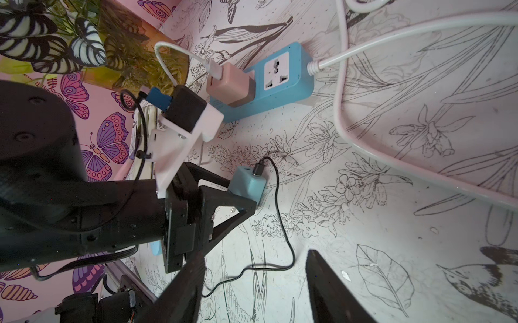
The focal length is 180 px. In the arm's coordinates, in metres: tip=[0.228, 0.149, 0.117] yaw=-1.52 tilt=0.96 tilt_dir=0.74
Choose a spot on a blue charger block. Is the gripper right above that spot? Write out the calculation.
Blue charger block: at (248, 185)
Going straight down, the gripper lands at: (332, 235)
Gap right in the picture ~ -0.082 m
Gap up in the picture ~ 0.047 m
Picture right, in the arm's axes = (cos(yaw), sin(yaw)) = (cos(-1.52), sin(-1.52)) = (0.051, -0.999)
Picture up, in the arm's axes = (-sin(yaw), cos(yaw)) = (0.999, 0.051)
Move = gap right * picture right + gap up * picture up = -0.082 * (0.051, -0.999) + 0.047 * (0.999, 0.051) = (0.043, 0.084) m
Target = tip + move = (0.228, 0.149) + (0.043, 0.084) = (0.271, 0.233) m
Distance to move = sqrt(0.043**2 + 0.084**2) = 0.094 m
Lined up (within 0.02 m)? 0.094 >= 0.02, so no
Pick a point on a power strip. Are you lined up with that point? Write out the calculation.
Power strip: at (279, 81)
Going straight down, the gripper lands at: (332, 235)
Gap right in the picture ~ -0.032 m
Gap up in the picture ~ 0.153 m
Picture right, in the arm's axes = (cos(yaw), sin(yaw)) = (cos(-1.52), sin(-1.52)) = (0.051, -0.999)
Picture up, in the arm's axes = (-sin(yaw), cos(yaw)) = (0.999, 0.051)
Move = gap right * picture right + gap up * picture up = -0.032 * (0.051, -0.999) + 0.153 * (0.999, 0.051) = (0.151, 0.040) m
Target = tip + move = (0.228, 0.149) + (0.151, 0.040) = (0.379, 0.189) m
Distance to move = sqrt(0.151**2 + 0.040**2) = 0.156 m
Lined up (within 0.02 m)? 0.156 >= 0.02, so no
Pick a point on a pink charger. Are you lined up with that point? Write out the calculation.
Pink charger: at (228, 84)
Going straight down, the gripper lands at: (332, 235)
Gap right in the picture ~ -0.069 m
Gap up in the picture ~ 0.144 m
Picture right, in the arm's axes = (cos(yaw), sin(yaw)) = (cos(-1.52), sin(-1.52)) = (0.051, -0.999)
Picture up, in the arm's axes = (-sin(yaw), cos(yaw)) = (0.999, 0.051)
Move = gap right * picture right + gap up * picture up = -0.069 * (0.051, -0.999) + 0.144 * (0.999, 0.051) = (0.140, 0.076) m
Target = tip + move = (0.228, 0.149) + (0.140, 0.076) = (0.368, 0.225) m
Distance to move = sqrt(0.140**2 + 0.076**2) = 0.159 m
Lined up (within 0.02 m)? 0.159 >= 0.02, so no
